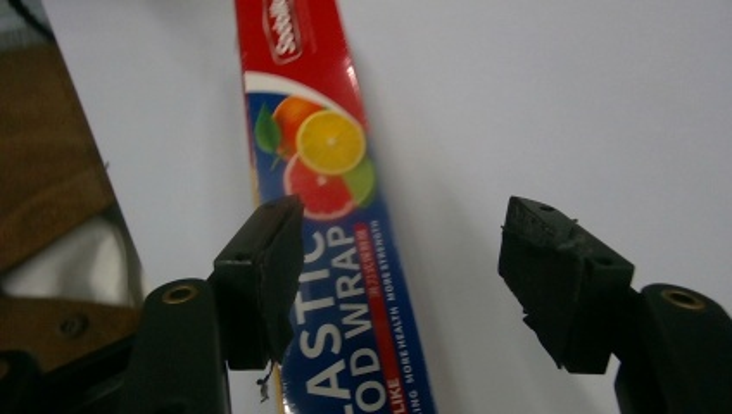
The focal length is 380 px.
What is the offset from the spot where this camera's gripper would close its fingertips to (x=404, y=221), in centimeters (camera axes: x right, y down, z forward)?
(1.3, 0.2, 9.7)

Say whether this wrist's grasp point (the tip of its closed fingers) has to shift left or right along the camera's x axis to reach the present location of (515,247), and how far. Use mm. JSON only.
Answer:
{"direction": "right", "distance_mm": 29}

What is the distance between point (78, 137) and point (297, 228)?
204 millimetres

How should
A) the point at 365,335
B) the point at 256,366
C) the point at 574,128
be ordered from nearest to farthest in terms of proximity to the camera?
1. the point at 256,366
2. the point at 365,335
3. the point at 574,128

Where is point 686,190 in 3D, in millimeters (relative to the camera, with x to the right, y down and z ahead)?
(201, -10, 233)

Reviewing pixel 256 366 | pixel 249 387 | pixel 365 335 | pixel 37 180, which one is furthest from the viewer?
pixel 37 180

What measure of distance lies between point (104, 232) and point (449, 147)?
21.1 cm

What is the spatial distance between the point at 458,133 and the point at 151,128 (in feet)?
0.599

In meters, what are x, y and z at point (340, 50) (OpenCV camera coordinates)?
(-0.012, -0.074, 0.178)

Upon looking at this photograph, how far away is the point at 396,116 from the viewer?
0.234 m

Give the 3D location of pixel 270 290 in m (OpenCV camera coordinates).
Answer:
(-0.019, 0.017, 0.076)

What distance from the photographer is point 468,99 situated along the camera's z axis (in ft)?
0.800

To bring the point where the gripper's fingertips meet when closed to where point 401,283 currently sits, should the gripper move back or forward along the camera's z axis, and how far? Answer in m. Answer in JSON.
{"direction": "forward", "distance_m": 0.028}

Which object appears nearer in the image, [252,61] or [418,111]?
[252,61]

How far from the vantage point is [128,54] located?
0.765 ft

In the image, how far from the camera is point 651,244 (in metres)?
0.217

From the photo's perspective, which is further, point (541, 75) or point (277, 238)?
point (541, 75)

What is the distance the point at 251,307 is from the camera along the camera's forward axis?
72mm

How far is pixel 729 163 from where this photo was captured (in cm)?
24.3

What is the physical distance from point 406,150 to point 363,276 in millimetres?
107

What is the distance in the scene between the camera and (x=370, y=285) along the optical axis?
0.457ft

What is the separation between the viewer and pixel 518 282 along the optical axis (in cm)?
9.2

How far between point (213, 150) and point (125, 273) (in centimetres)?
9.1

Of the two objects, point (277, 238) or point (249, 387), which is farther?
point (249, 387)

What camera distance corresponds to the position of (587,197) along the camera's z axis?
225mm

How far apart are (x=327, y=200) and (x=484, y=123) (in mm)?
136

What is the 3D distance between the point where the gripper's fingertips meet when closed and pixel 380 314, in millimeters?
40
